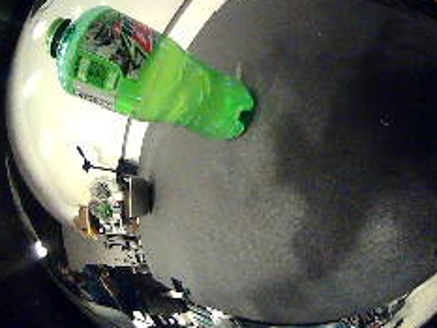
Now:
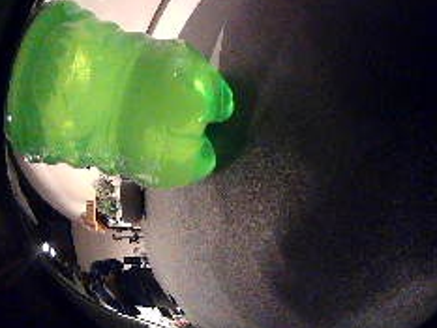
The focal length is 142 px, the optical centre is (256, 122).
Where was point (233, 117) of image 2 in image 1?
[250, 109]
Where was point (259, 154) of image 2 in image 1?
[261, 120]
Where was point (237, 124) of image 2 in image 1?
[252, 112]
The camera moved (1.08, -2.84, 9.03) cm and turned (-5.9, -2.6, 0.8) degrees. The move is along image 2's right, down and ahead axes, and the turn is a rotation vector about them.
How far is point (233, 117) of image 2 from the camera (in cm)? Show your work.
Same point in image 1: (250, 109)
Lens distortion: small
With the camera's turn undone = (250, 109) rotated by (5.9, 2.6, -0.8) degrees = (256, 94)
Shift in x = 256 - 233 = 23 px
Pixels from centre = 256 - 256 = 0 px
Depth = (focal length * move right - pixels from centre * move ahead) / shift = (142 * 1.08 - 0 * 9.03) / 23 = (153.36 - 0) / 23 = 153.36 / 23 = 6.7 cm
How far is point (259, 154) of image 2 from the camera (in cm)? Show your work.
Same point in image 1: (261, 120)
Lens distortion: small
With the camera's turn undone = (261, 120) rotated by (5.9, 2.6, -0.8) degrees = (267, 105)
Shift in y = 105 - 154 = -49 px
Pixels from centre = 105 - 122 = -17 px
Depth = (focal length * move down - pixels from centre * move ahead) / shift = (142 * (-2.84) - (-17) * 9.03) / (-49) = (-403.28 - (-153.51)) / (-49) = -249.77 / (-49) = 5.1 cm
